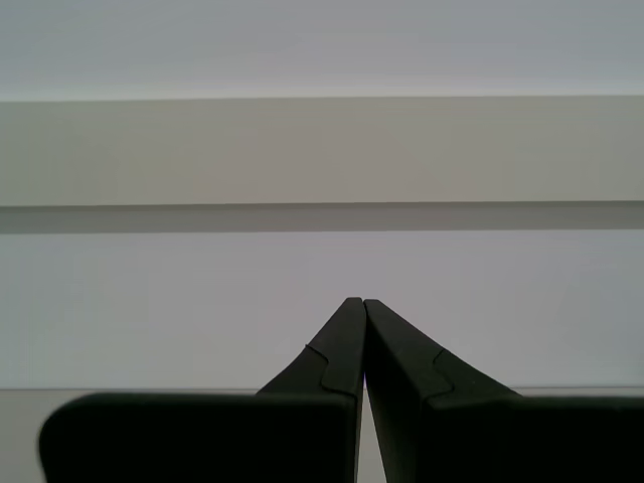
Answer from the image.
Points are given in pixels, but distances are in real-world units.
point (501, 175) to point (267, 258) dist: 29.7 centimetres
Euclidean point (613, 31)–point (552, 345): 38.2 centimetres
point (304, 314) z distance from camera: 52.0 centimetres
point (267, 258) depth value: 50.1 centimetres
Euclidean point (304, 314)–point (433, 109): 29.7 centimetres
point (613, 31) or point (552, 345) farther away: point (552, 345)
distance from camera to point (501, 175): 43.7 centimetres
